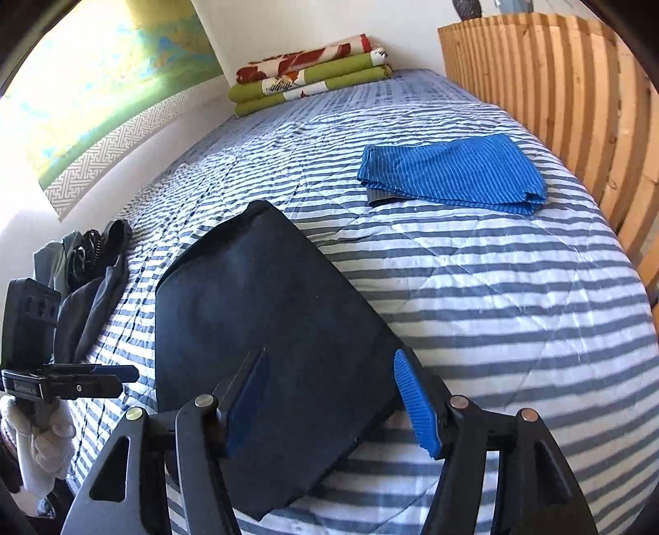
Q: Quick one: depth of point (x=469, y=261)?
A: 19.2 cm
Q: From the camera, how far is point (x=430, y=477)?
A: 10.9 cm
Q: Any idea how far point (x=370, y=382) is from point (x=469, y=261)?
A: 12.9 cm
